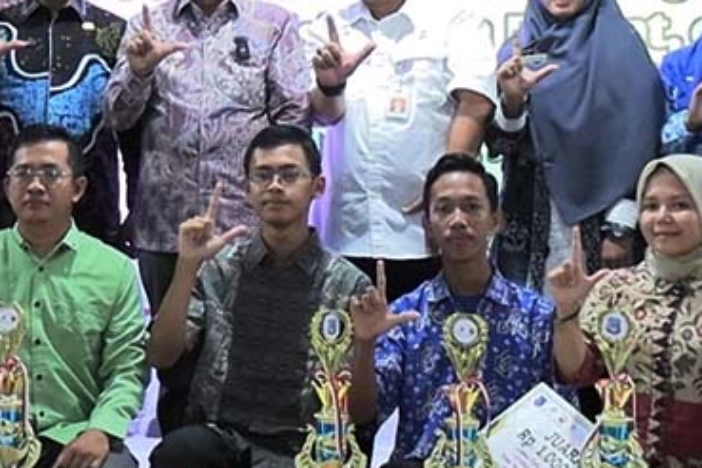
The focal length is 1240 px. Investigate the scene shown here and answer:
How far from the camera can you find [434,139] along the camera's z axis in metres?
3.54

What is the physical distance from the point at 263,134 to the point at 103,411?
0.77 m

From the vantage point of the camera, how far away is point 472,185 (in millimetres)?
2875

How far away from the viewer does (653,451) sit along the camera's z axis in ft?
9.06

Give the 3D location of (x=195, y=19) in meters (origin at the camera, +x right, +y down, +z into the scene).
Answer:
(-0.44, -0.60, 3.46)

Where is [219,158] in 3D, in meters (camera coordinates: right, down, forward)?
(-0.36, -0.20, 3.35)

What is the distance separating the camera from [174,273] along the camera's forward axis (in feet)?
10.7

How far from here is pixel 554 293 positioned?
274 cm

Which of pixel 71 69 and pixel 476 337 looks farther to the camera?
pixel 71 69

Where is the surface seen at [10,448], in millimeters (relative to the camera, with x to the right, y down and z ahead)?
(-711, 447, 2585)

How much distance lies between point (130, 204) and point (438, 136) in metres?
0.91

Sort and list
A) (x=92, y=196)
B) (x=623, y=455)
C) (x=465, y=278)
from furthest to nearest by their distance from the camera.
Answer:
(x=92, y=196) > (x=465, y=278) > (x=623, y=455)

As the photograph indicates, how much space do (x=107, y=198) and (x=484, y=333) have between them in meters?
1.43

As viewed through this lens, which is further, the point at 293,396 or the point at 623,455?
the point at 293,396

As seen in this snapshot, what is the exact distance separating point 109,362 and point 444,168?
0.95 m

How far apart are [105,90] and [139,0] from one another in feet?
5.63

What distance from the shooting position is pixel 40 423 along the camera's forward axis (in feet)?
9.83

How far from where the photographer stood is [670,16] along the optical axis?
15.9 feet

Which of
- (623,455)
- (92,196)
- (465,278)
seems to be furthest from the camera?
(92,196)

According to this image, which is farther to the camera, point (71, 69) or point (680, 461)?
point (71, 69)

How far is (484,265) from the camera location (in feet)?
9.62

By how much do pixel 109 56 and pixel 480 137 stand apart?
1.07 m

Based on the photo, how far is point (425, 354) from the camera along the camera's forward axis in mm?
2924
